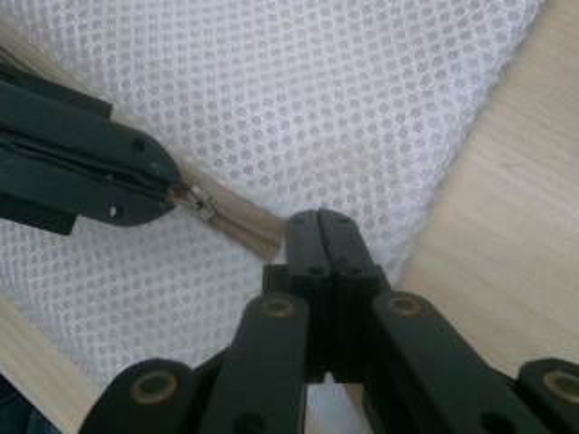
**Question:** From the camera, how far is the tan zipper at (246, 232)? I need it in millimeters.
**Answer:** 111 millimeters.

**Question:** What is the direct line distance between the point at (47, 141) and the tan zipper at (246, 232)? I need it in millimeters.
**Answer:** 53 millimeters.

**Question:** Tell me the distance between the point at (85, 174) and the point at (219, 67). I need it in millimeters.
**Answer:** 52 millimeters.

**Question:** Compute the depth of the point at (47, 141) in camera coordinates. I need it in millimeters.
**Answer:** 85 millimeters.

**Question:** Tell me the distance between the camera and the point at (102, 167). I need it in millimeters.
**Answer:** 90 millimeters.

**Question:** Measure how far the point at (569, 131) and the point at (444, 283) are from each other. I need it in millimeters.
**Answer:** 49 millimeters.

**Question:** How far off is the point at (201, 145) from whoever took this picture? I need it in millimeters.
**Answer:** 115 millimeters.

